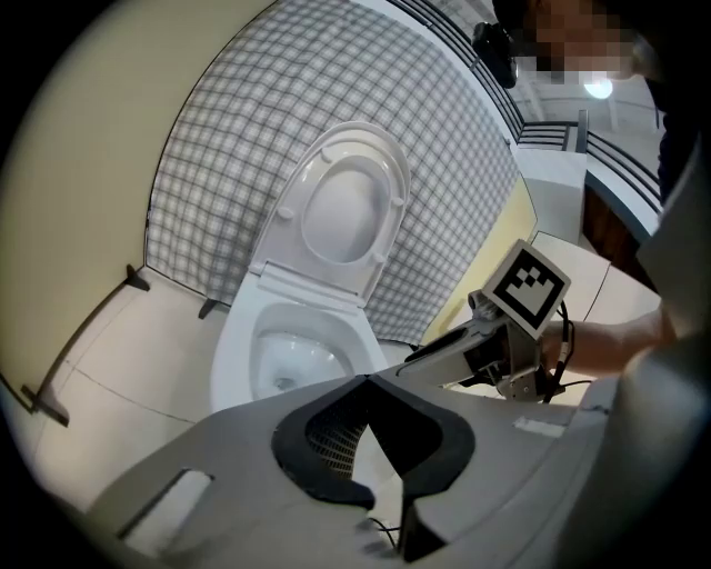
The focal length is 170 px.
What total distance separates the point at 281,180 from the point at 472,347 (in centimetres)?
75.4

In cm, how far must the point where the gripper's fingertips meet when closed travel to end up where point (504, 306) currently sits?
11.6

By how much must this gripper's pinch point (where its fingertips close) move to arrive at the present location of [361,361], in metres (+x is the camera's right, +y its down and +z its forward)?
(0.000, 0.132, 0.282)

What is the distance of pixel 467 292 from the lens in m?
1.254

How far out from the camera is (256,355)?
0.367 meters

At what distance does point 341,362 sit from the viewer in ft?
1.545

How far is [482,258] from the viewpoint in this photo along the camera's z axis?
112.1 centimetres

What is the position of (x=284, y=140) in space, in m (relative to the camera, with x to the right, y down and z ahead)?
(-0.280, -0.559, 0.492)

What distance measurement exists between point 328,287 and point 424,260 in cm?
68.2

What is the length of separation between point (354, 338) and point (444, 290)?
38.06 inches

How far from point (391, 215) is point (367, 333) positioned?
1.196 feet

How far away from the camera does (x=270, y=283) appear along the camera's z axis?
0.393 meters

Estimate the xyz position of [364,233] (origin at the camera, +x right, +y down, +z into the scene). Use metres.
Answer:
(0.022, -0.171, 0.531)

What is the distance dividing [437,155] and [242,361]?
1.043m

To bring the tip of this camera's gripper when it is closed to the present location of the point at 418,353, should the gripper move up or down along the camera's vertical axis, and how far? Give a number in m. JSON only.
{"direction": "down", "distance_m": 0.040}

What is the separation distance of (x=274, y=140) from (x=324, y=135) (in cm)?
30.2

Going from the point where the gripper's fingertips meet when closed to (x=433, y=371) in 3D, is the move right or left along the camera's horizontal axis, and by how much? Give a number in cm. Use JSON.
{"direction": "right", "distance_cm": 6.6}

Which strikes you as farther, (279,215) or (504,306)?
(279,215)

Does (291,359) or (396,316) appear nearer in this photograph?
(291,359)

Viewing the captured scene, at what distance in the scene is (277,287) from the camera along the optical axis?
1.308 feet

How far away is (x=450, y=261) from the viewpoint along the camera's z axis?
1.029m

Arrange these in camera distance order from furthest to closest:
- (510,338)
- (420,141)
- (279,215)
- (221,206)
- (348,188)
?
1. (420,141)
2. (221,206)
3. (348,188)
4. (279,215)
5. (510,338)

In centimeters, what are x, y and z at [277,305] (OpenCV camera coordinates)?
(-19.5, 4.5, 38.0)

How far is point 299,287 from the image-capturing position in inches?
17.53

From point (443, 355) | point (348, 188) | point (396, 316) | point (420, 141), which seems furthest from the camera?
point (396, 316)

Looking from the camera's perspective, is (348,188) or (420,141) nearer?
(348,188)

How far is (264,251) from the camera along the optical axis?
404mm
